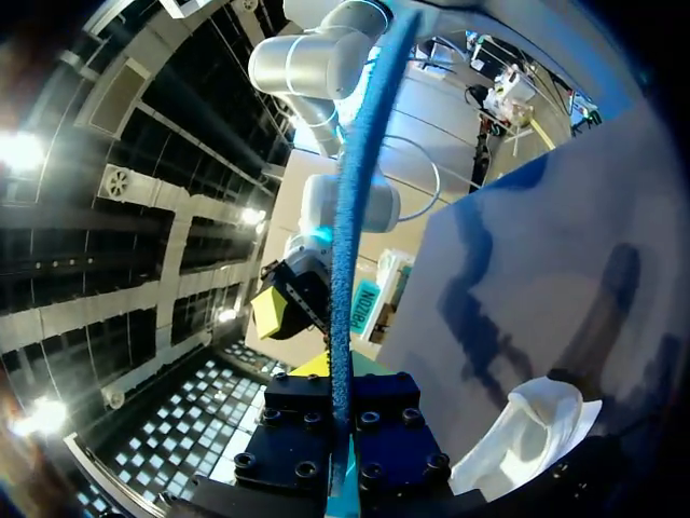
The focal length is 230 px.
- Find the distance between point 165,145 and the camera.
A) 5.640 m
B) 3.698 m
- B) 3.698 m
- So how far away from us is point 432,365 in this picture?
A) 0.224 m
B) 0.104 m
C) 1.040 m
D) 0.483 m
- D) 0.483 m
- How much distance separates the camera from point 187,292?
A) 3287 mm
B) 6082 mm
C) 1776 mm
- B) 6082 mm
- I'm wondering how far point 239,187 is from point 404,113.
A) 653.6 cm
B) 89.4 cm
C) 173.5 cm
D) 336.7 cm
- A) 653.6 cm
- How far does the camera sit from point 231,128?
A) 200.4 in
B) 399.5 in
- A) 200.4 in
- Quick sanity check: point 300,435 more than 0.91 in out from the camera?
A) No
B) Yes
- B) Yes
